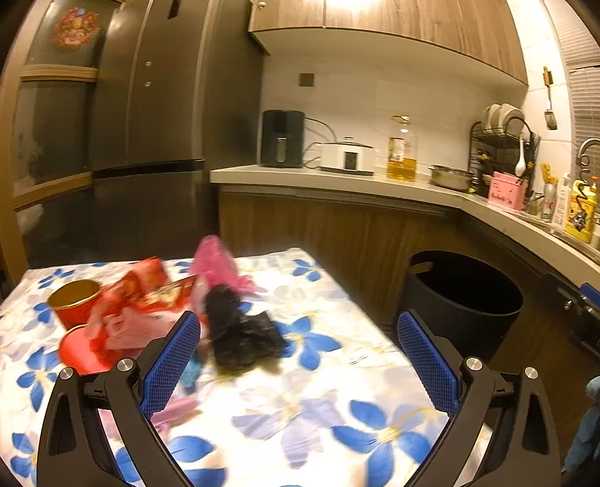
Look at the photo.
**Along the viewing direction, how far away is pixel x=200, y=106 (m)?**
Roughly 0.710 m.

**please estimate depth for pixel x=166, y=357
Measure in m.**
Roughly 0.072 m.

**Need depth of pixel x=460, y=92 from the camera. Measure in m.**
Roughly 1.028 m.

